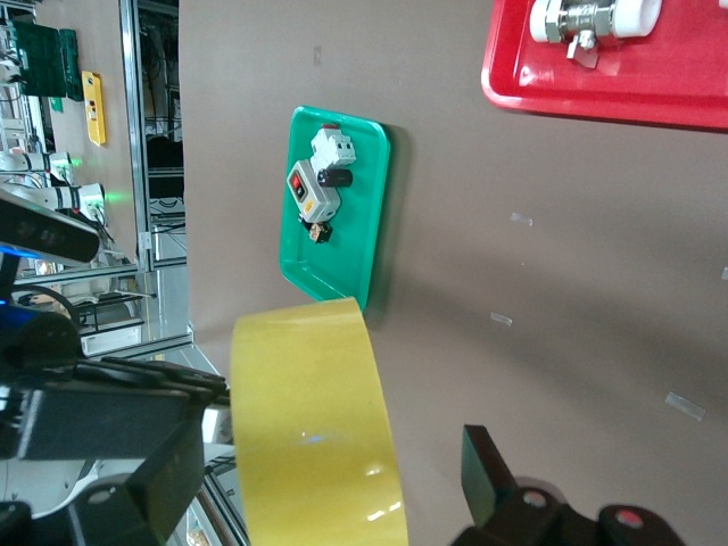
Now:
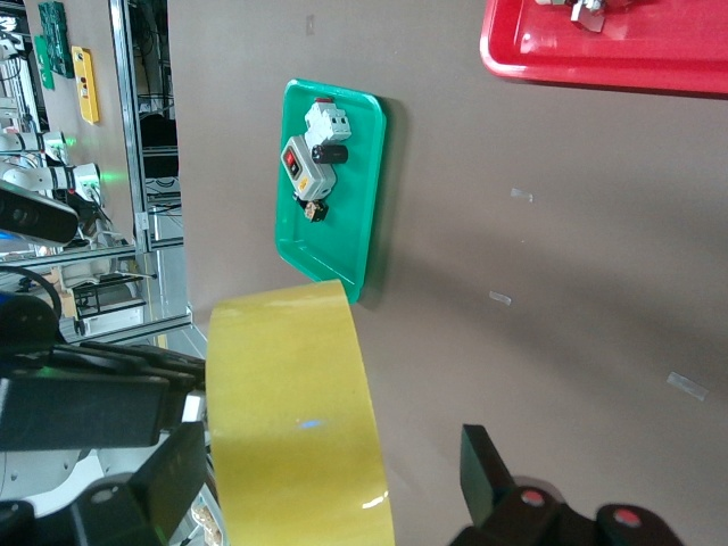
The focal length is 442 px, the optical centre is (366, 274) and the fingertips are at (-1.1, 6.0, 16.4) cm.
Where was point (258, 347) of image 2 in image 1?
[280, 361]
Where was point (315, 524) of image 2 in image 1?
[335, 529]
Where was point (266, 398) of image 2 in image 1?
[288, 408]
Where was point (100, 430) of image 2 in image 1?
[124, 441]
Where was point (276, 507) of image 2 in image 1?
[298, 512]
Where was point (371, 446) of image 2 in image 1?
[387, 455]
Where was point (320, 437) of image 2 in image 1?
[338, 445]
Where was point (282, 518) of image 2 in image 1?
[303, 522]
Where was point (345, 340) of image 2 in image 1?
[361, 354]
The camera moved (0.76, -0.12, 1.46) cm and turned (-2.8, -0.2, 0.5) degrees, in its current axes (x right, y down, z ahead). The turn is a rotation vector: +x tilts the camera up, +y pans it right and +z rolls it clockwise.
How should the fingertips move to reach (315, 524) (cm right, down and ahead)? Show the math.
Match in image 1: (335, 529)
Lens distortion: small
Corrected for the turn = (335, 529) rotated by (2.8, 0.2, -0.5) degrees = (339, 501)
Disparity in x = 339 − 315 = 24 px
Pixels from centre = 339 − 366 = -27 px
Depth = (focal length × move right − pixels from centre × move ahead) ÷ disparity = (442 × 0.76 − (-27) × 1.46) ÷ 24 = (335.92 − (-39.42)) ÷ 24 = 375.34 ÷ 24 = 15.6 cm
Right of the camera = (x − centre x) × depth ÷ focal length = (315 − 366) × 15.6 ÷ 442 = -1.8 cm
Down from the camera = (y − centre y) × depth ÷ focal length = (524 − 274) × 15.6 ÷ 442 = 8.8 cm
Offset = (right, down, depth) − fingertips = (-1.8, 8.8, 15.6) − (-1.1, 6.0, 16.4) = (-0.7, 2.8, -0.8) cm
If I closed now, would that point be between the fingertips? no
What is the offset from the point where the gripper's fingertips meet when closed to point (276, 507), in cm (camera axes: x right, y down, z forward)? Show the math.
Match in image 1: (298, 512)
Lens distortion: small
Corrected for the turn = (298, 512) rotated by (2.8, 0.2, -0.5) degrees = (303, 485)
Disparity in x = 303 − 276 = 27 px
Pixels from centre = 303 − 366 = -63 px
Depth = (focal length × move right − pixels from centre × move ahead) ÷ disparity = (442 × 0.76 − (-63) × 1.46) ÷ 27 = (335.92 − (-91.98)) ÷ 27 = 427.9 ÷ 27 = 15.8 cm
Right of the camera = (x − centre x) × depth ÷ focal length = (276 − 366) × 15.8 ÷ 442 = -3.2 cm
Down from the camera = (y − centre y) × depth ÷ focal length = (507 − 274) × 15.8 ÷ 442 = 8.3 cm
Offset = (right, down, depth) − fingertips = (-3.2, 8.3, 15.8) − (-1.1, 6.0, 16.4) = (-2.1, 2.3, -0.6) cm
If I closed now, would that point be between the fingertips? no
